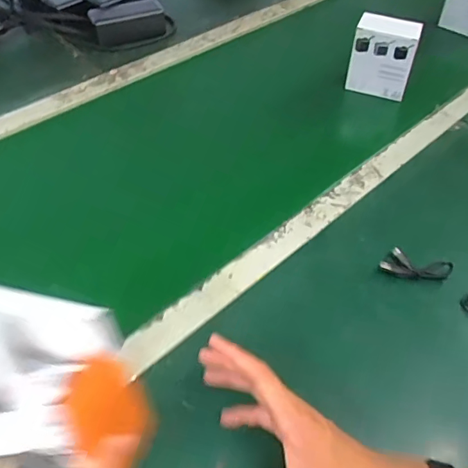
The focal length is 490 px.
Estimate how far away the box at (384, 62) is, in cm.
80.1
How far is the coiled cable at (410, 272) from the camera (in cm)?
56.3
